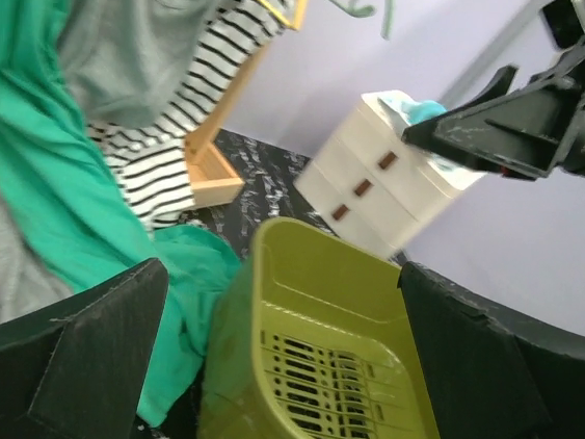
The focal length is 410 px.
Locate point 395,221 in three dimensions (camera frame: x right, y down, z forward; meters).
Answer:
(0.207, 0.003, 0.816)

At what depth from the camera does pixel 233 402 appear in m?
0.359

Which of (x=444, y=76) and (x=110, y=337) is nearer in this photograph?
(x=110, y=337)

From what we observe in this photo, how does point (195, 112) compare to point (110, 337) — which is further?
point (195, 112)

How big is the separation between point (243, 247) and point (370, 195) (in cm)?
29.9

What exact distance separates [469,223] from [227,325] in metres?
0.768

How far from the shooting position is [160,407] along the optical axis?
0.416 meters

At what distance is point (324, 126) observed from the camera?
1039 millimetres

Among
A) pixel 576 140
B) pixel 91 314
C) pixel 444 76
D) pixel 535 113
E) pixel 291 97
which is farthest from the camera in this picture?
pixel 444 76

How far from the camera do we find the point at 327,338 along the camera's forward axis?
620mm

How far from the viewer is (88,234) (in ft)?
1.442

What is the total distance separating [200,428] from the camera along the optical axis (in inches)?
16.57

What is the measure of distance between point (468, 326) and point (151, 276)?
3.68 inches

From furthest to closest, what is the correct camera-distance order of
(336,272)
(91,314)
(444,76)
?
(444,76) > (336,272) > (91,314)

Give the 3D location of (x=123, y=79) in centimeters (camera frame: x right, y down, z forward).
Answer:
(-18.5, -15.2, 43.6)

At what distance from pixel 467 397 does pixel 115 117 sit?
47.4 centimetres

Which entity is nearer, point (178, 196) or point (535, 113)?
point (535, 113)

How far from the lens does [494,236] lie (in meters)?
0.954

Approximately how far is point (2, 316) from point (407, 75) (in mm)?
949

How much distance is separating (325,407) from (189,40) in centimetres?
47.7

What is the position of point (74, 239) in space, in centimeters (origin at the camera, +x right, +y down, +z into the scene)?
(-23.5, 2.2, 43.2)

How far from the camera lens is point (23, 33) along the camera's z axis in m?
0.322

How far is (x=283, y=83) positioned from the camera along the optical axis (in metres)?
0.900
